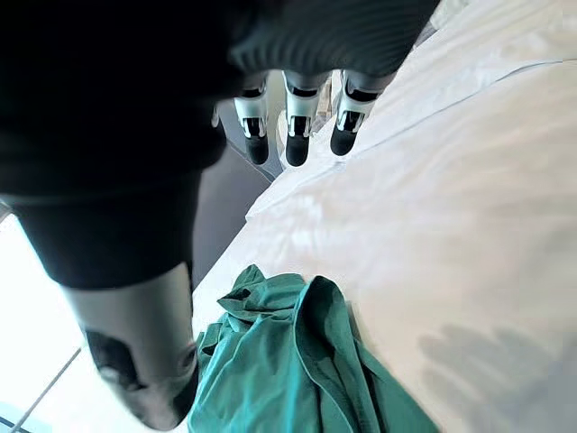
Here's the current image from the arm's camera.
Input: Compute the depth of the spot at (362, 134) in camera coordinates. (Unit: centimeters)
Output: 54.0 centimeters
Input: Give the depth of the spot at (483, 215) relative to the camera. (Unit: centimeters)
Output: 21.9 centimeters
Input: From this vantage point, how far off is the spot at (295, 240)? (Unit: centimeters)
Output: 49.3 centimeters
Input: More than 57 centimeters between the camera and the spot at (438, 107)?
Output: no
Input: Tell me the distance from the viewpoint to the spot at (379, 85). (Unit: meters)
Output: 0.097 meters
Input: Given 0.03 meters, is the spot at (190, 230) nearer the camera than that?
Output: no
